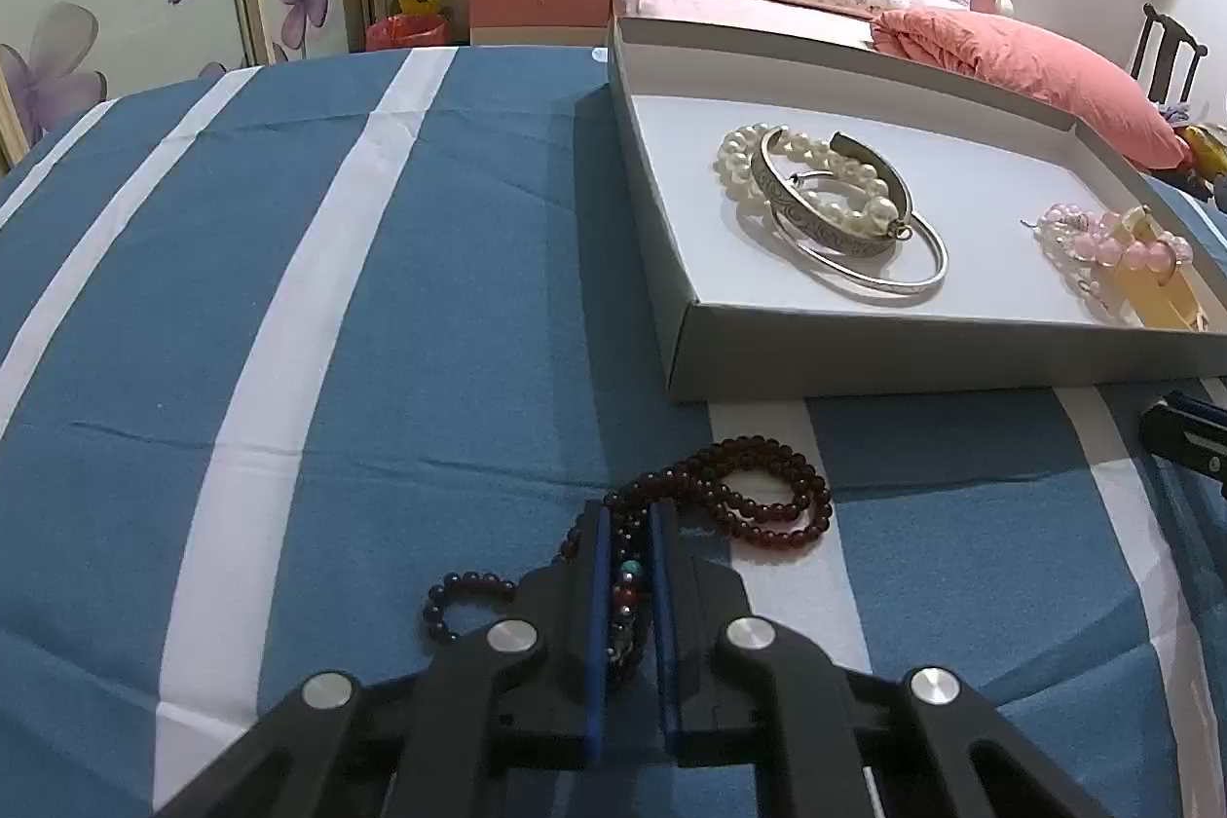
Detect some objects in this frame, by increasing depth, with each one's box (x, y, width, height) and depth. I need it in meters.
- silver bangle: [749, 128, 164, 129]; 0.197 m
- white pearl bracelet: [716, 124, 188, 114]; 0.202 m
- pink bead bracelet: [1036, 204, 158, 91]; 0.219 m
- pink pillow: [872, 8, 319, 161]; 0.887 m
- red trash bin: [365, 14, 84, 38]; 1.496 m

